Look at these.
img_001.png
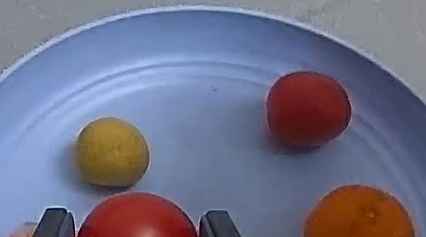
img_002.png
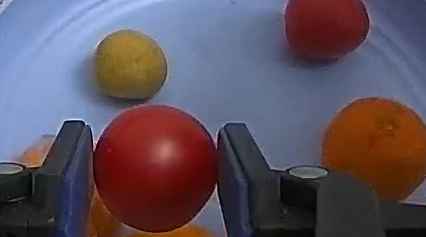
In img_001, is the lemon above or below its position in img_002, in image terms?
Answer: Below
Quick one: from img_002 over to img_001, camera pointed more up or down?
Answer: Up
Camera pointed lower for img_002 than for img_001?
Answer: Yes
